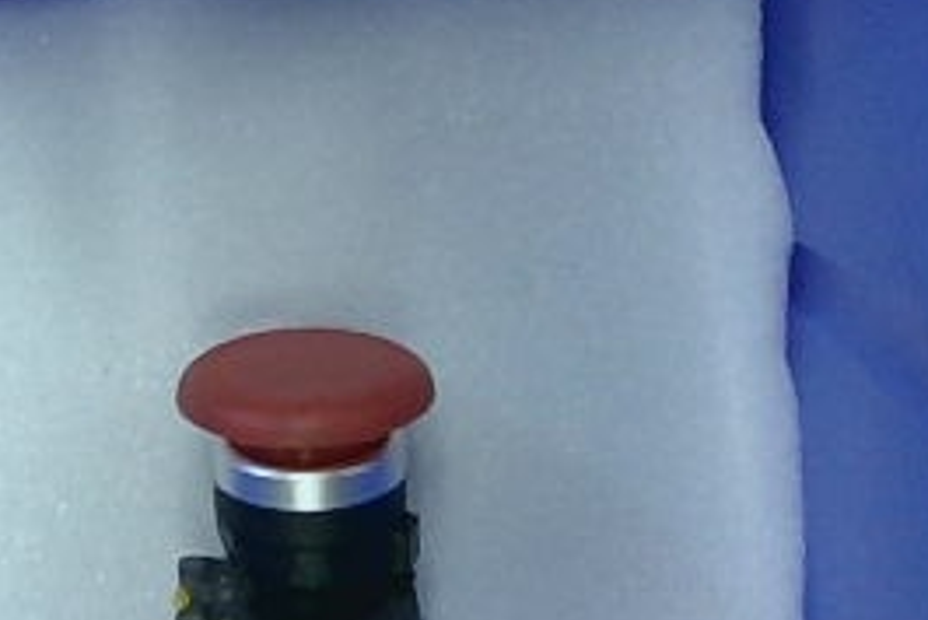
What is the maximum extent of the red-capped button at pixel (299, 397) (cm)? 3.7 cm
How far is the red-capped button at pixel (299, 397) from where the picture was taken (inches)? 9.1 in
